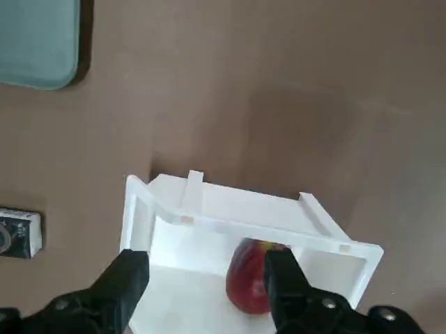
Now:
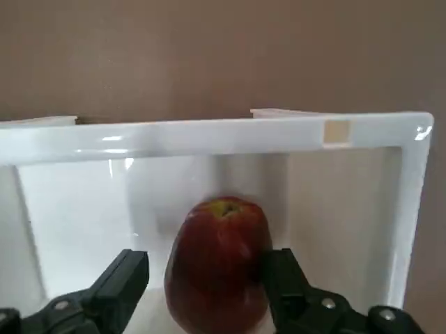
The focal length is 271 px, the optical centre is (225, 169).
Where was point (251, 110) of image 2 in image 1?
[299, 192]
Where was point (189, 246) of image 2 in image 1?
[253, 264]
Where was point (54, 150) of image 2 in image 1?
[239, 232]
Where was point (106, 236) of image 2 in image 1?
[195, 239]
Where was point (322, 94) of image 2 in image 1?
[342, 193]
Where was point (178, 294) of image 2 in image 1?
[239, 286]
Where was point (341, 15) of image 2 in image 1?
[366, 154]
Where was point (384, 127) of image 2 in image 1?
[362, 251]
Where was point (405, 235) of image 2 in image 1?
[359, 292]
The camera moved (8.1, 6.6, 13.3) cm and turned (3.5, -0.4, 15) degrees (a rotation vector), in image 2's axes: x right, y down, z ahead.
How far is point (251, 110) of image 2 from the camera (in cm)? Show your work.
Same point in image 1: (299, 192)
Lens distortion: small
With the camera's turn undone = (299, 192) rotated by (-3.5, 0.4, -15) degrees = (307, 188)
Disparity in y = 188 − 110 = 78 px
Pixels from centre = 188 − 169 = 19 px
Depth = (focal length × move down − pixels from centre × move ahead) / disparity = (271 × 6.6 − 19 × 13.3) / 78 = (1788.6 − 252.7) / 78 = 1535.9 / 78 = 19.7 cm
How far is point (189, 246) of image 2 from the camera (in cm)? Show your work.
Same point in image 1: (253, 264)
Lens distortion: small
With the camera's turn undone = (253, 264) rotated by (-3.5, 0.4, -15) degrees = (282, 272)
Disparity in x = 282 − 189 = 93 px
Pixels from centre = 282 − 225 = 57 px
Depth = (focal length × move right − pixels from centre × move ahead) / disparity = (271 × 8.1 − 57 × 13.3) / 93 = (2195.1 − 758.1) / 93 = 1437 / 93 = 15.5 cm
